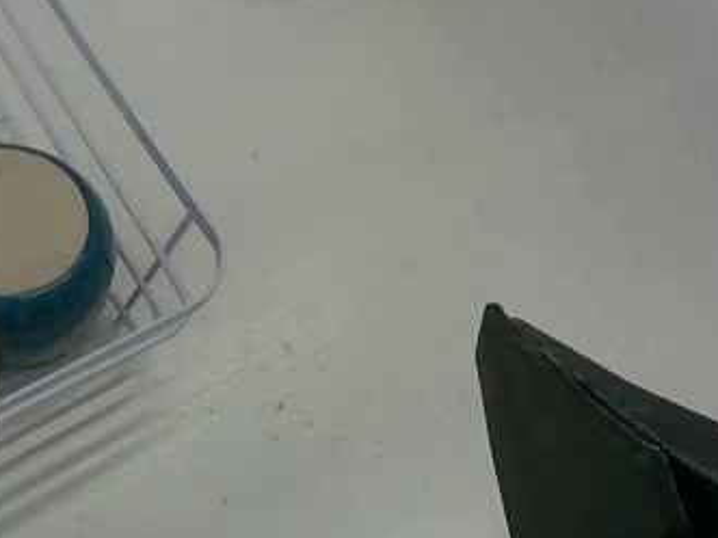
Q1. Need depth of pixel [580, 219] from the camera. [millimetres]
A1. Around 500 millimetres

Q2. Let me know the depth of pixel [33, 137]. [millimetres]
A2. Around 409 millimetres

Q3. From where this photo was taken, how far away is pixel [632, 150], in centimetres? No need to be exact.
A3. Around 54 centimetres

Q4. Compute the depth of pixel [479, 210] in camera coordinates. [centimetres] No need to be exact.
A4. Around 48 centimetres

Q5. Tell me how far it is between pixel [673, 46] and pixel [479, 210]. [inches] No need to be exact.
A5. Around 9 inches

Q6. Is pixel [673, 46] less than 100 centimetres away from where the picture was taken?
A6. Yes

